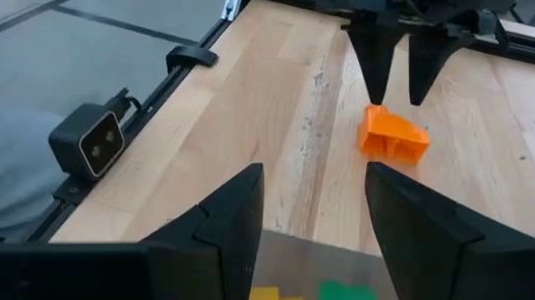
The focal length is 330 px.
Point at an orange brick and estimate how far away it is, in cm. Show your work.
Location: (393, 133)
Opposite edges: (358, 129), (429, 140)
Span in pixels = sqrt((429 - 358)**2 + (140 - 129)**2) = 72 px
Actual span ~ 7.1 cm
Distance = focal length * actual span / span in pixels = 330 * 7.1 / 72 = 32.5 cm
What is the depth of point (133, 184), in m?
0.279
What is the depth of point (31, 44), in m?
1.751
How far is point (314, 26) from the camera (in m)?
0.549
